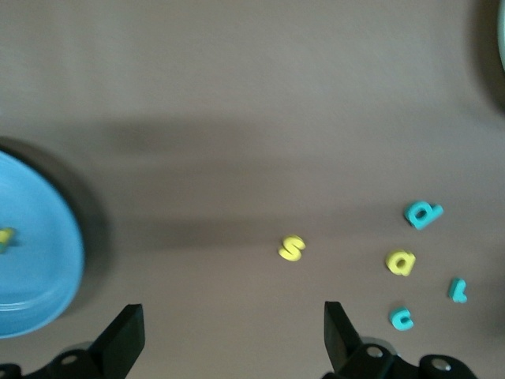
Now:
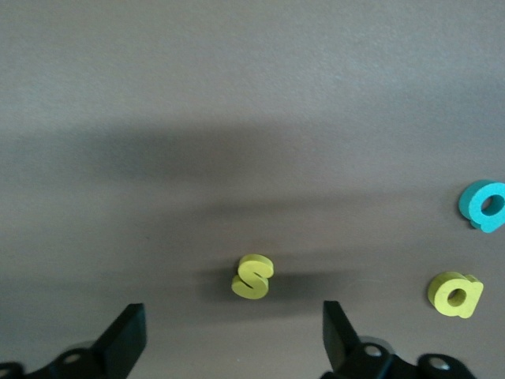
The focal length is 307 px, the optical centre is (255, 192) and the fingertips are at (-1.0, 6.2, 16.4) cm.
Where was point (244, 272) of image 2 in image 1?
[288, 244]
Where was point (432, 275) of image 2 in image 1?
[388, 250]
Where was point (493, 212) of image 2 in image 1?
[422, 219]
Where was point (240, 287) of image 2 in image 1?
[285, 253]
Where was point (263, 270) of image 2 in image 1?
[299, 244]
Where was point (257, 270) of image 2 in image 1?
[296, 244]
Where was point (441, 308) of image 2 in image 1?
[392, 269]
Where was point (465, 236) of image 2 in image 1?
[407, 230]
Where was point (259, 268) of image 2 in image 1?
[296, 242]
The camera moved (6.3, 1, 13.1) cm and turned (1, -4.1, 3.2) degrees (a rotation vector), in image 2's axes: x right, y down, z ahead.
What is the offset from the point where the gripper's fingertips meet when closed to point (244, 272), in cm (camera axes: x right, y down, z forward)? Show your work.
Match in image 1: (288, 244)
Lens distortion: small
With the camera's turn undone = (288, 244) rotated by (-1, 4.1, -3.2) degrees = (314, 248)
Parallax in x = 314 - 244 = 70 px
Pixels from centre = 314 - 255 = 59 px
Depth = (focal length * move right - pixels from centre * move ahead) / parallax = (307 * 6.3 - 59 * 13.1) / 70 = (1934.1 - 772.9) / 70 = 1161.2 / 70 = 16.6 cm
Right of the camera = (x - centre x) * depth / focal length = (244 - 255) * 16.6 / 307 = -0.6 cm
Down from the camera = (y - centre y) * depth / focal length = (272 - 192) * 16.6 / 307 = 4.3 cm
Offset = (right, down, depth) - fingertips = (-0.6, 4.3, 16.6) - (-1.0, 6.2, 16.4) = (0.4, -1.9, 0.2) cm
Between the fingers? no
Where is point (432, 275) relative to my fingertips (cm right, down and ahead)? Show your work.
Match in image 1: (388, 250)
Lens distortion: small
With the camera's turn undone = (388, 250) rotated by (-1, 4.1, -3.2) degrees = (419, 249)
Parallax in y = 249 - 275 = -26 px
Pixels from centre = 249 - 192 = 57 px
Depth = (focal length * move down - pixels from centre * move ahead) / parallax = (307 * 1 - 57 * 13.1) / (-26) = (307 - 746.7) / (-26) = -439.7 / (-26) = 16.9 cm
Right of the camera: about 9.9 cm
Down from the camera: about 4.6 cm
Offset = (right, down, depth) - fingertips = (9.9, 4.6, 16.9) - (-1.0, 6.2, 16.4) = (10.9, -1.6, 0.5) cm
Between the fingers? no
